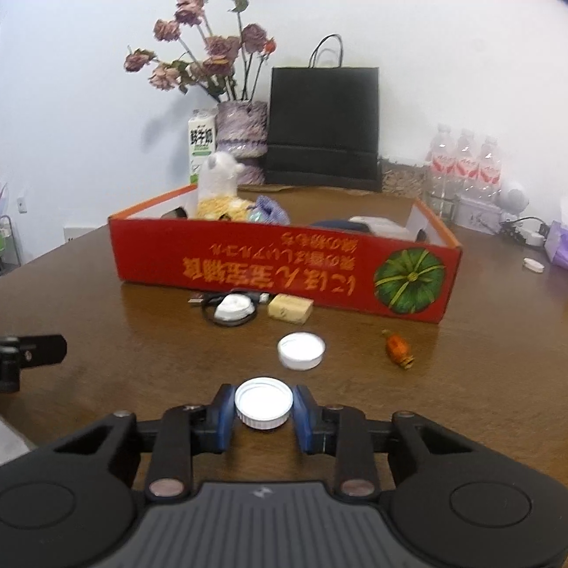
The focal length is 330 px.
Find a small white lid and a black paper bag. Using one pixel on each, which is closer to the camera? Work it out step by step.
Small white lid: pixel (264, 399), depth ~ 15.6 cm
Black paper bag: pixel (324, 113), depth ~ 60.7 cm
Depths: 15.6 < 60.7
Closer to the camera: small white lid
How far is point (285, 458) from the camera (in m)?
0.15
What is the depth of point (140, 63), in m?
0.59
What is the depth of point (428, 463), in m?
0.06
